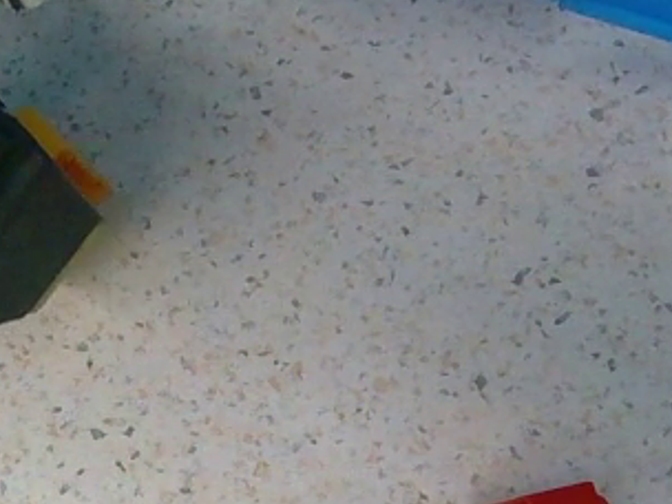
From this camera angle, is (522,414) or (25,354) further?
(25,354)

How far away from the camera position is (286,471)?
235 mm

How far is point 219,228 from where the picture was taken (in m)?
0.260

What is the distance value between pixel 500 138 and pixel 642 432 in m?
0.091

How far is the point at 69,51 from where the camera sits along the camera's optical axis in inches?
11.27

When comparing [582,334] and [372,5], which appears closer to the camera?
[582,334]

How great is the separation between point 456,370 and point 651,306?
5.5 cm

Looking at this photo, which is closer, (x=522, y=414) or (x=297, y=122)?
(x=522, y=414)

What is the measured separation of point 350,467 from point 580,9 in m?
0.136

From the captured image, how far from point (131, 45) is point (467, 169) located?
115mm

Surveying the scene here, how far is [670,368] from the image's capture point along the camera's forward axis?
0.231 meters

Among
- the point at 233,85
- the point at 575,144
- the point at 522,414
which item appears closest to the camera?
the point at 522,414

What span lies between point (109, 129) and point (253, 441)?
0.359ft

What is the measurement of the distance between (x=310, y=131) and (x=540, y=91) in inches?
2.66

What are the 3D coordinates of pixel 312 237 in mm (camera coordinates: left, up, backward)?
(7, 4, -255)

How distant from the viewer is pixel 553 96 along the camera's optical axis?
0.850 ft

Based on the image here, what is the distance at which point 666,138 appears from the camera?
251mm

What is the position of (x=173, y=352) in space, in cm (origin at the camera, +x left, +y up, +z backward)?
(4.8, -2.9, -25.0)

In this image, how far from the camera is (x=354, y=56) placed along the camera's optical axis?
0.272 metres

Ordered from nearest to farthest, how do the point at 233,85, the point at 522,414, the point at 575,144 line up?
the point at 522,414 → the point at 575,144 → the point at 233,85

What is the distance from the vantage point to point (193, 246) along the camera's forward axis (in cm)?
26.0

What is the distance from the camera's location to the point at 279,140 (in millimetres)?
266

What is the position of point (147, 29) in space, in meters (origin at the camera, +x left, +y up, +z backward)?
(0.061, 0.070, -0.285)
